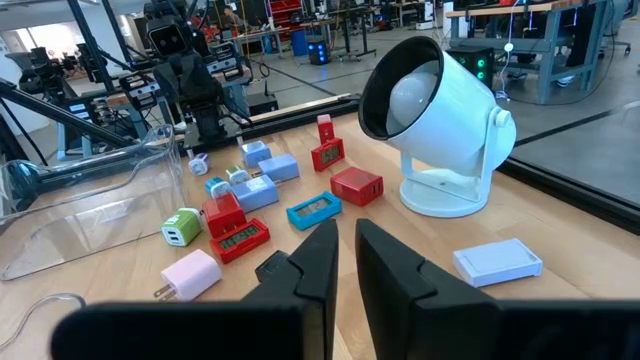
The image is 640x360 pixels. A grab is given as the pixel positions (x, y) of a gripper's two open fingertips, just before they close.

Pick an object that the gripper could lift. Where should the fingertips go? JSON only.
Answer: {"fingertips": [[282, 211], [310, 235]]}

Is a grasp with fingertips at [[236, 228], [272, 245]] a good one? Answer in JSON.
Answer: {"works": false, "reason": "blocked"}

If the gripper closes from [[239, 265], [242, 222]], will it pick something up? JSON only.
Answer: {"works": false, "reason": "blocked"}

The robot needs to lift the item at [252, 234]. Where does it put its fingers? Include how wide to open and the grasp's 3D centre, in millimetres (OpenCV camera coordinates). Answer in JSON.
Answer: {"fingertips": [[205, 251], [275, 233]], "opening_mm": 84, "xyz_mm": [-92, 75, 386]}

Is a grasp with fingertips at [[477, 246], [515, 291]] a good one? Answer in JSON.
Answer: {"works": true}

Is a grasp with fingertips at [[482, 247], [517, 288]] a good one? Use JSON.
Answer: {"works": true}

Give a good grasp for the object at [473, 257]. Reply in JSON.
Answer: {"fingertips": [[481, 239], [530, 298]]}

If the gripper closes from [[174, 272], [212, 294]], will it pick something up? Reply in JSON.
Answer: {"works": true}

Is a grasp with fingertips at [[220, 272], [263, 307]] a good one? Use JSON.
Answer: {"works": false, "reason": "finger_hits_object"}

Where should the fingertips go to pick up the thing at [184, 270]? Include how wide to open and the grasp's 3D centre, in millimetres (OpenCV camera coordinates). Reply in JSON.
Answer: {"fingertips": [[169, 308], [225, 264]], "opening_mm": 67, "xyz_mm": [-120, 107, 327]}

